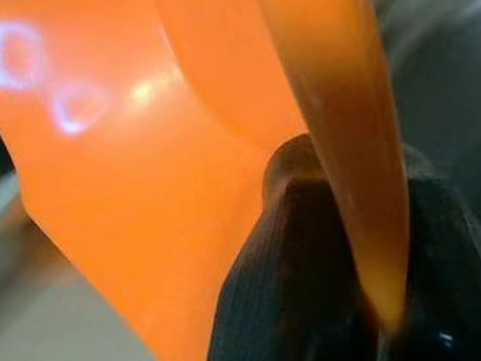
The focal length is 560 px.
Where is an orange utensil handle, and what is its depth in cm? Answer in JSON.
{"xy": [321, 8], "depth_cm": 5.4}
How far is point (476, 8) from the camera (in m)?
0.314
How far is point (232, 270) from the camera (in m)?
0.064
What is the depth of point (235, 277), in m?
0.062
